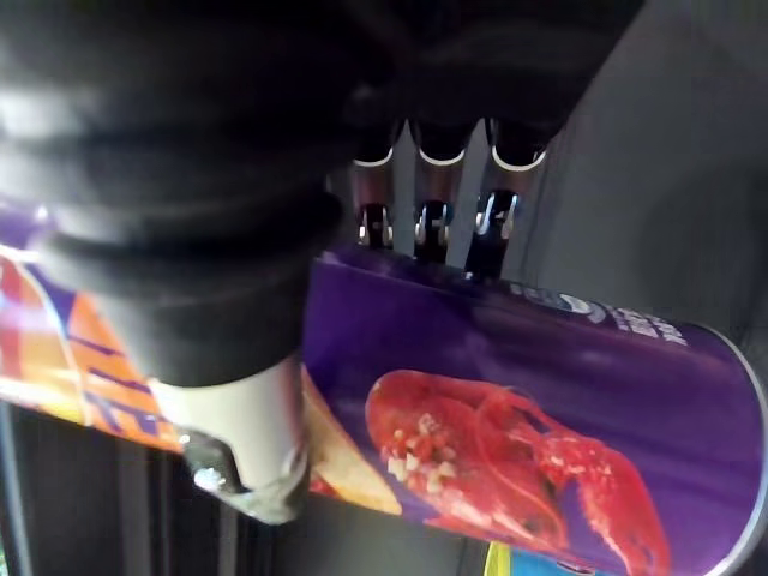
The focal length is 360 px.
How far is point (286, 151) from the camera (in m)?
0.046
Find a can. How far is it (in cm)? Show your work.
Position in the image: (564, 426)
Edge pixels: (506, 542), (563, 294)
Size in pixels = sqrt((563 - 506)^2 + (542 - 294)^2) = 254 px
True size ≈ 7.0 cm
Depth = focal length * true size / size in pixels = 360 * 7.0 / 254 = 9.9 cm
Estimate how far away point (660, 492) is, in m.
0.090
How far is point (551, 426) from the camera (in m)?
0.091
